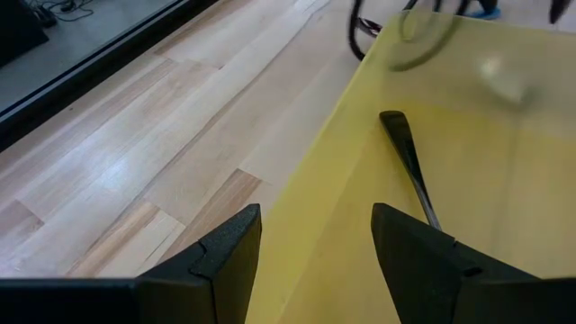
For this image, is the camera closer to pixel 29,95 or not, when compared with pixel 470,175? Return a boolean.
false
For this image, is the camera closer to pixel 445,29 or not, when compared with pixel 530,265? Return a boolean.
false
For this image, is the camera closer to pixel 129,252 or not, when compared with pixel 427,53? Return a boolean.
true
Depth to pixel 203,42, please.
about 31.2 centimeters
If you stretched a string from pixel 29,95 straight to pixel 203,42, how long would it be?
about 16.5 centimeters
